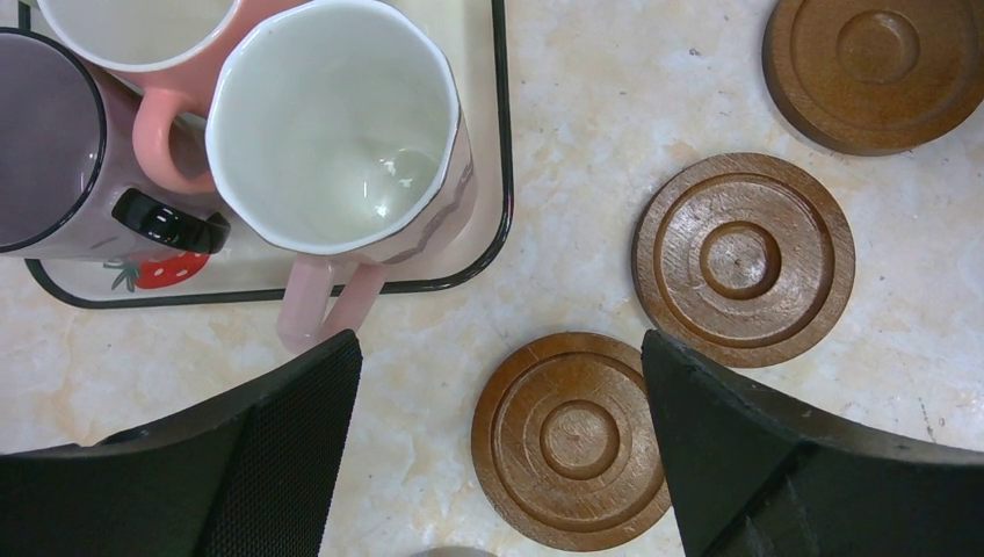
From the viewpoint of someone facing the lens, which side is the pale pink cup at (339,147) on when compared to the handle at (165,103), right or left?
left
Which edge of the image, left or right, is the gripper closer to than the handle at (165,103) is?
right
